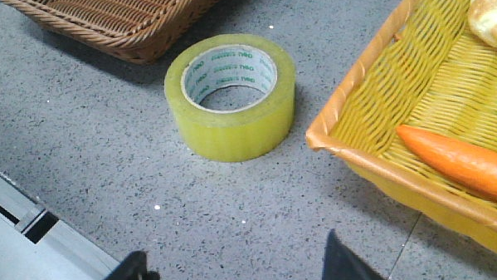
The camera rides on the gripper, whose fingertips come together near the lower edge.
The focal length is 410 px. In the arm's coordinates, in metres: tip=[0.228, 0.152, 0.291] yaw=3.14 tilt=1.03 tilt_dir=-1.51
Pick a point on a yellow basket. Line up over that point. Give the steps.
Yellow basket: pixel (426, 75)
Spot straight below the gripper: below the picture
Error right in the picture ≈ 0.155 m
Error up in the picture ≈ 0.235 m
Picture right, in the arm's axes = (cos(yaw), sin(yaw)) = (cos(3.14), sin(3.14)) = (-1.000, 0.002)
Picture up, in the arm's axes = (-sin(yaw), cos(yaw)) = (-0.002, -1.000)
Move = error right × picture right + error up × picture up = 0.155 × (-1.000, 0.002) + 0.235 × (-0.002, -1.000) = (-0.155, -0.235) m
Goal = tip + move = (0.228, 0.152) + (-0.155, -0.235) = (0.073, -0.083) m
Distance to move = √((-0.155)² + (-0.235)²) = 0.282 m
Already lined up (within 0.02 m)? 0.282 ≥ 0.02, so no
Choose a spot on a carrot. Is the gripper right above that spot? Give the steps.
Carrot: pixel (467, 163)
Spot straight below the gripper: below the picture
Error right in the picture ≈ 0.146 m
Error up in the picture ≈ 0.127 m
Picture right, in the arm's axes = (cos(yaw), sin(yaw)) = (cos(3.14), sin(3.14)) = (-1.000, 0.002)
Picture up, in the arm's axes = (-sin(yaw), cos(yaw)) = (-0.002, -1.000)
Move = error right × picture right + error up × picture up = 0.146 × (-1.000, 0.002) + 0.127 × (-0.002, -1.000) = (-0.146, -0.127) m
Goal = tip + move = (0.228, 0.152) + (-0.146, -0.127) = (0.082, 0.025) m
Distance to move = √((-0.146)² + (-0.127)²) = 0.194 m
Lined up (within 0.02 m)? 0.194 ≥ 0.02, so no
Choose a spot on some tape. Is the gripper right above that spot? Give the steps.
Tape: pixel (224, 61)
Spot straight below the gripper: below the picture
Error right in the picture ≈ -0.021 m
Error up in the picture ≈ 0.264 m
Picture right, in the arm's axes = (cos(yaw), sin(yaw)) = (cos(3.14), sin(3.14)) = (-1.000, 0.002)
Picture up, in the arm's axes = (-sin(yaw), cos(yaw)) = (-0.002, -1.000)
Move = error right × picture right + error up × picture up = -0.021 × (-1.000, 0.002) + 0.264 × (-0.002, -1.000) = (0.020, -0.264) m
Goal = tip + move = (0.228, 0.152) + (0.020, -0.264) = (0.248, -0.112) m
Distance to move = √(0.020² + (-0.264)²) = 0.265 m
Lined up (within 0.02 m)? 0.265 ≥ 0.02, so no
